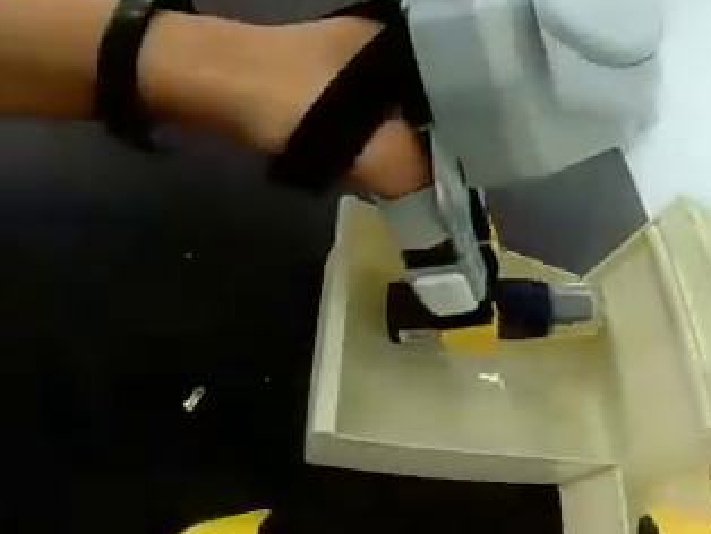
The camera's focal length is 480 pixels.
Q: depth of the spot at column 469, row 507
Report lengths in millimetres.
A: 231mm
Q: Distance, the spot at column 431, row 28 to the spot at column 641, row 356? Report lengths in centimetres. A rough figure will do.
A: 21cm
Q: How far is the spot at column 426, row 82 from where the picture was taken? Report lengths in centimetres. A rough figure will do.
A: 13cm
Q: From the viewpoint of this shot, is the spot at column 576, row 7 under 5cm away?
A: nope
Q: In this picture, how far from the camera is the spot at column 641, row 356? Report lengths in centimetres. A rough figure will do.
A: 22cm
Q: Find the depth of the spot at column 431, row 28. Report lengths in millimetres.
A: 122mm
